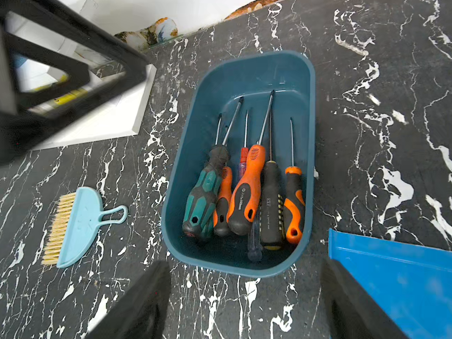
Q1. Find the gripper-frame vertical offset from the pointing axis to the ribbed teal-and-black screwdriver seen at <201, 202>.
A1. 9.9 cm down

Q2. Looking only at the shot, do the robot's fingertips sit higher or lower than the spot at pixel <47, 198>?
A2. lower

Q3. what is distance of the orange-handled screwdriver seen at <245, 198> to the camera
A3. 26.1 cm

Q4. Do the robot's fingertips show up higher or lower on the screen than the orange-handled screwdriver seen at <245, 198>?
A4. lower

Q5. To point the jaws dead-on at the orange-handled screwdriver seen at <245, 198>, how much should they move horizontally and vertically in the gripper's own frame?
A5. 0.2 cm left, 8.5 cm down

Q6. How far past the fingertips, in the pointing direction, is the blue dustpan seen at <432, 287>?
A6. 6.9 cm

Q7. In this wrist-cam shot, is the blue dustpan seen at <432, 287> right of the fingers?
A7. yep

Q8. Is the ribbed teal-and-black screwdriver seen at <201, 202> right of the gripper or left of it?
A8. left

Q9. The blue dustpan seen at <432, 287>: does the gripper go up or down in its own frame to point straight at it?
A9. down

